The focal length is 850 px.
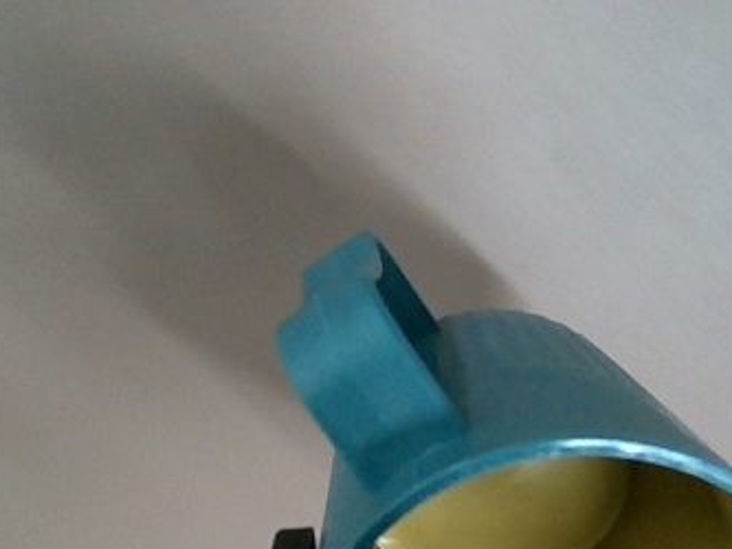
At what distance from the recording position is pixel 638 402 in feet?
0.48

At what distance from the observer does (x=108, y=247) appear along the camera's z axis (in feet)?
0.91

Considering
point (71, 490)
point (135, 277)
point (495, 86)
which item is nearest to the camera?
point (495, 86)

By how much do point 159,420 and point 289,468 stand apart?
0.155 ft

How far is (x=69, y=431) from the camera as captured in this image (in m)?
0.29

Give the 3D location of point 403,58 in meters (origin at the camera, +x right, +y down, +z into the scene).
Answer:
(0.011, -0.066, 0.257)

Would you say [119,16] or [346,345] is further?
[119,16]

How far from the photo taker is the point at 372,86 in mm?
259

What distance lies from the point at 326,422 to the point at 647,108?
175 millimetres

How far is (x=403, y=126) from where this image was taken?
261 mm

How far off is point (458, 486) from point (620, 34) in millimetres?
141

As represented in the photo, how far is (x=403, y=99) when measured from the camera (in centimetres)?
26.0

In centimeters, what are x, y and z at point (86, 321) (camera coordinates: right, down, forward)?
(-9.3, 1.6, 28.5)

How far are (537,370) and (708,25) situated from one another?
15.0cm

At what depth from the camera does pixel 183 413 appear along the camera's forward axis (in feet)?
0.95

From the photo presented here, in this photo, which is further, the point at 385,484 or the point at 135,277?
the point at 135,277

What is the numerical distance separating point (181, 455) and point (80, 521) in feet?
0.15

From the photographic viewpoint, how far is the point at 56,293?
283 millimetres

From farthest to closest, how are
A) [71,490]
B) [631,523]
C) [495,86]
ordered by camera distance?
[71,490]
[495,86]
[631,523]

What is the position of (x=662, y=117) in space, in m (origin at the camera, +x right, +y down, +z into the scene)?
(0.090, -0.048, 0.255)

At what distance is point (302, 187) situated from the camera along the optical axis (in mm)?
268

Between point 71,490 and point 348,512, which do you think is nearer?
point 348,512

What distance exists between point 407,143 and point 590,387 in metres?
0.14
